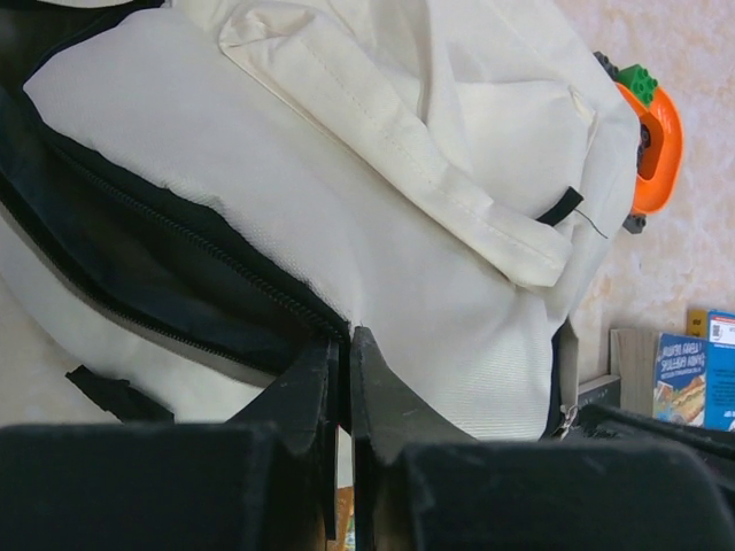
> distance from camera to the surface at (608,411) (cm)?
The camera is 27.9 cm from the surface at (608,411).
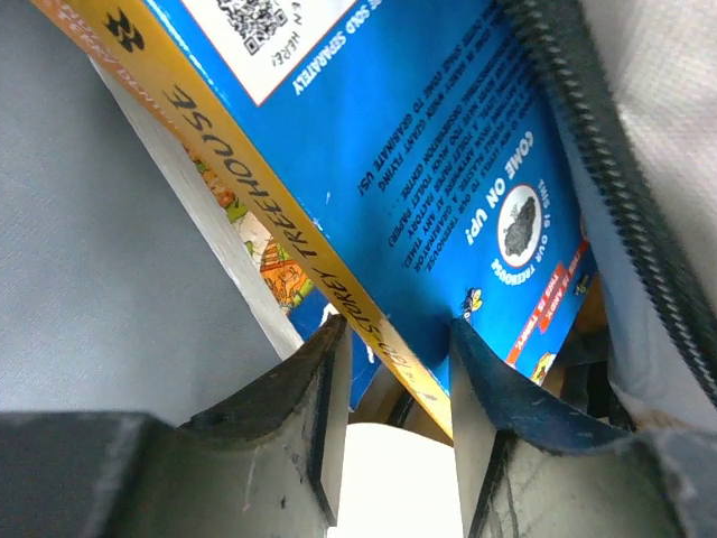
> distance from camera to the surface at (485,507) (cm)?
The camera is 7.0 cm from the surface at (485,507).
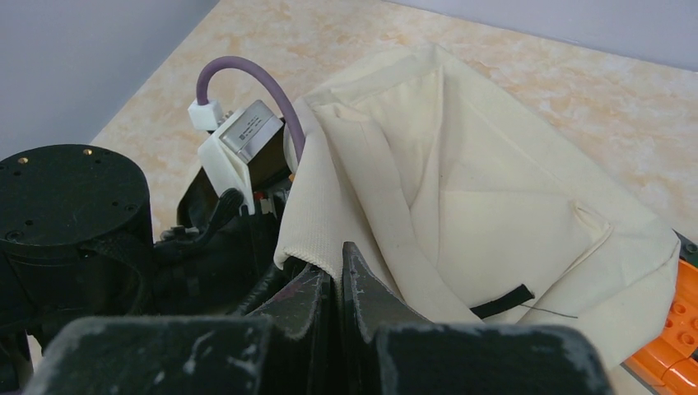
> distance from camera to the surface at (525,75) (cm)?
The camera is 43.1 cm from the surface at (525,75).
